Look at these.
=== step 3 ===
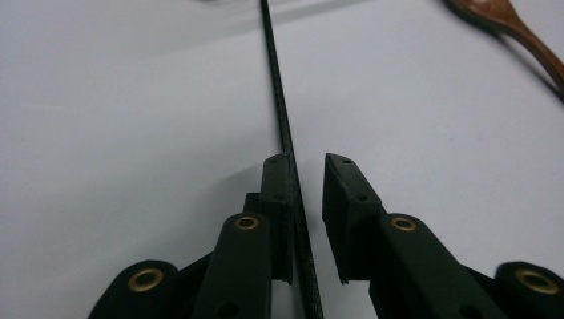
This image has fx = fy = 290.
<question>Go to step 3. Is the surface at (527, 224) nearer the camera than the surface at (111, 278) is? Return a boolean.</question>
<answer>false</answer>
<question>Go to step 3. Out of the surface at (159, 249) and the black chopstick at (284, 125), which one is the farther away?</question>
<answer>The black chopstick at (284, 125) sits farther back.</answer>
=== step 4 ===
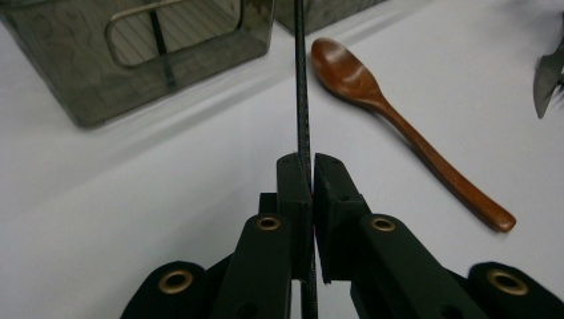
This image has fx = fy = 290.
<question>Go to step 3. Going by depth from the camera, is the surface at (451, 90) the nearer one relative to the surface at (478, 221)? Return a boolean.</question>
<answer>false</answer>
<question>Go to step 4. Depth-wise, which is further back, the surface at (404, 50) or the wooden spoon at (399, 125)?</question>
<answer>The more distant is the surface at (404, 50).</answer>
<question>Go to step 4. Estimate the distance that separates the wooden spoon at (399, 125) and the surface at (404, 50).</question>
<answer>4.4 inches or so.</answer>
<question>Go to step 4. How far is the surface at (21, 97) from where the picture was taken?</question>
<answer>Roughly 7.3 inches from the viewpoint.</answer>
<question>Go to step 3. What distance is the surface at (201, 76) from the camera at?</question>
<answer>The depth is 5.8 inches.</answer>
